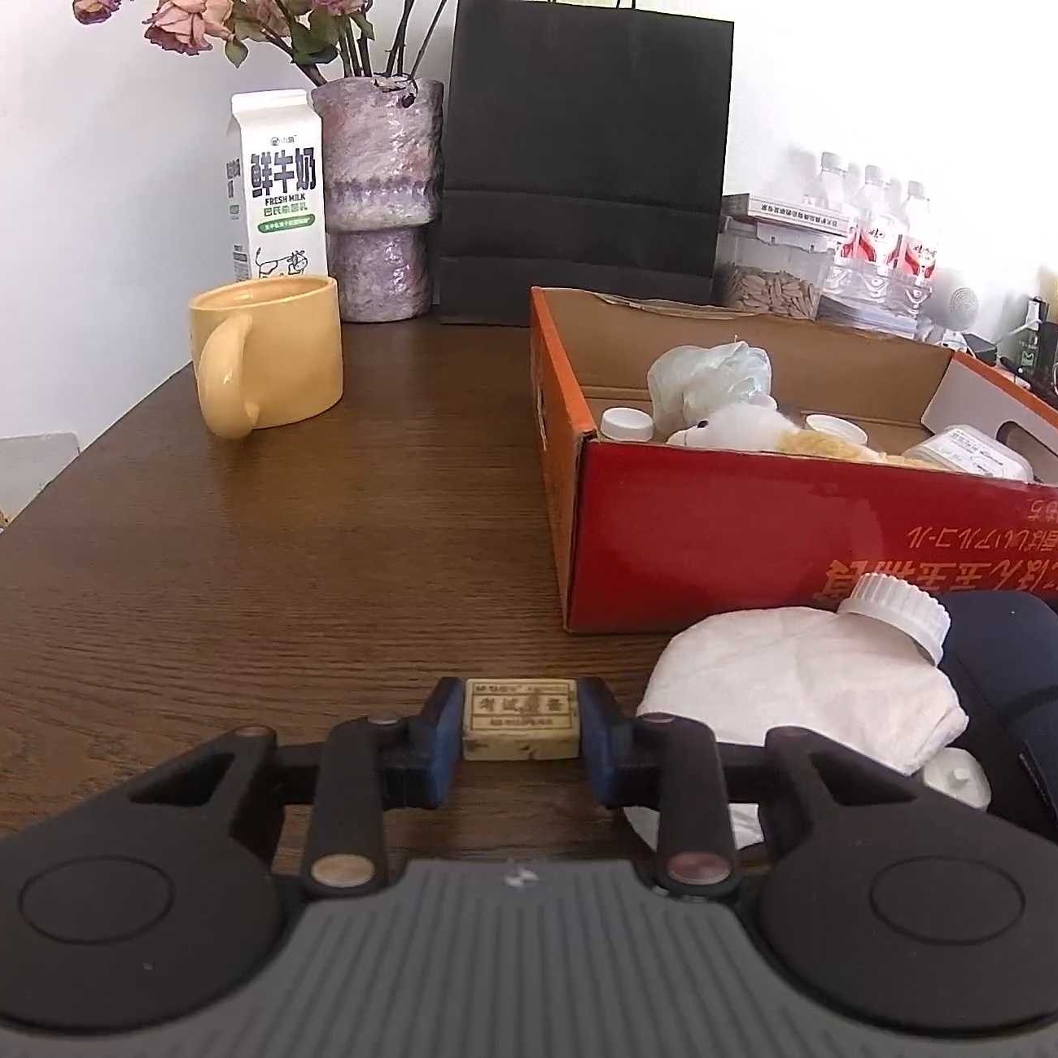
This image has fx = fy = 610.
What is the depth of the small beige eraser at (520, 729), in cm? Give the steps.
True size ~ 2.2 cm
Endpoints: (520, 679), (521, 761)
Size in pixels = sqrt((521 - 520)**2 + (761 - 679)**2) = 82 px
Distance = focal length * true size / size in pixels = 610 * 2.2 / 82 = 16.4 cm
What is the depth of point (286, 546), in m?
0.241
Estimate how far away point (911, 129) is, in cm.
50.2
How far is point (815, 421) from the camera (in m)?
0.343
